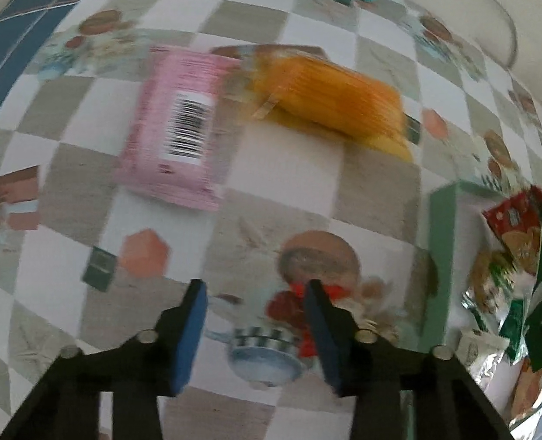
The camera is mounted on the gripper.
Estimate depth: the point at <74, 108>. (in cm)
Roughly 15.1 centimeters from the viewpoint.
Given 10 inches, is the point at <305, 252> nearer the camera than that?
Yes.
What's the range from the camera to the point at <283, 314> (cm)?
Its depth is about 14.7 centimeters.
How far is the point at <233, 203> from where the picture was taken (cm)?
It's 15.5 centimeters away.
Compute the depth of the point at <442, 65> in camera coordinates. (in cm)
Maybe 21.2 centimeters.
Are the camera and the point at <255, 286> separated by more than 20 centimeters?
No.
